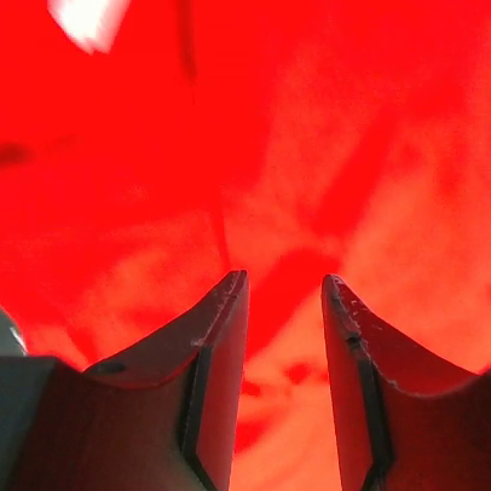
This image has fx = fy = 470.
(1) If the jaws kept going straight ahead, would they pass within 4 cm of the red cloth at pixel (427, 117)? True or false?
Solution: false
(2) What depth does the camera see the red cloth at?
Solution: roughly 20.1 cm
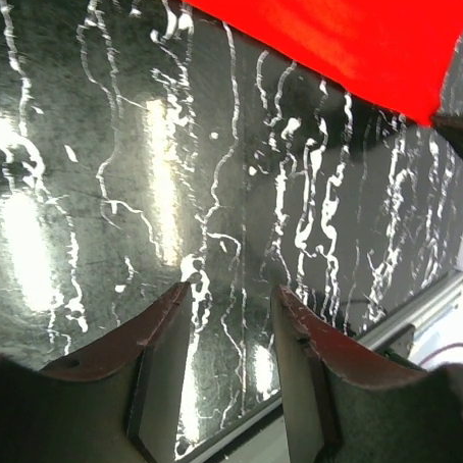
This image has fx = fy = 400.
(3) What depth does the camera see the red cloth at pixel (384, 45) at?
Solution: roughly 37.1 cm
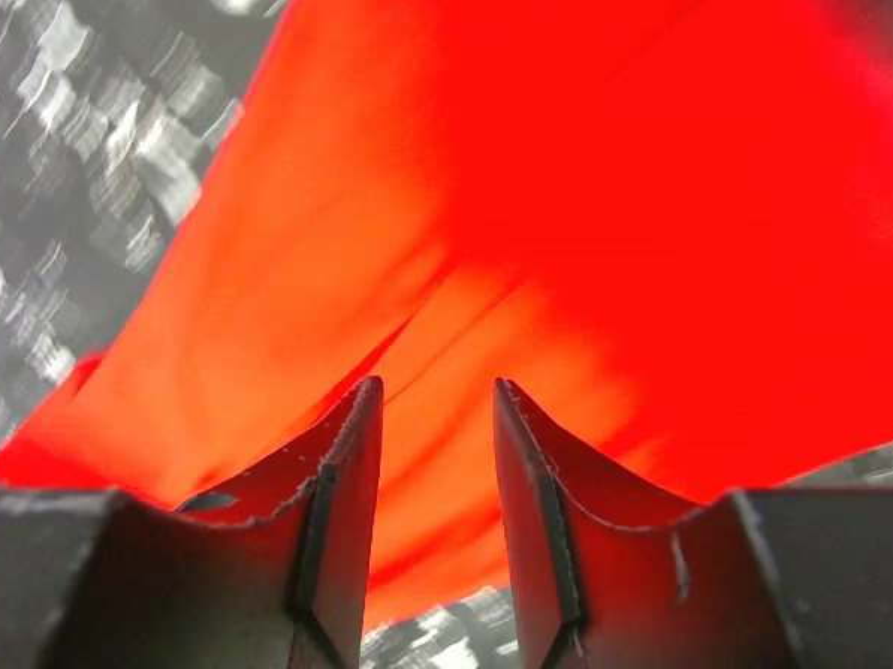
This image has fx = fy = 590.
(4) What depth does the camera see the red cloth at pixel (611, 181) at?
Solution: roughly 18.1 cm
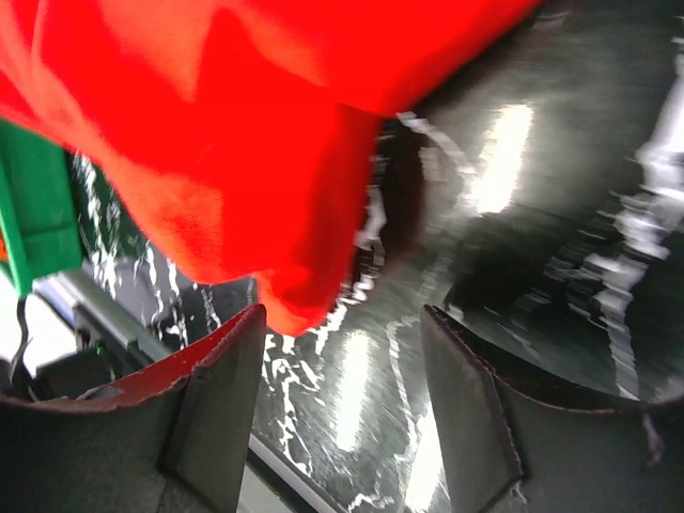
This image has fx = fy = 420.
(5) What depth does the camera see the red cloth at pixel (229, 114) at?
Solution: roughly 12.8 cm
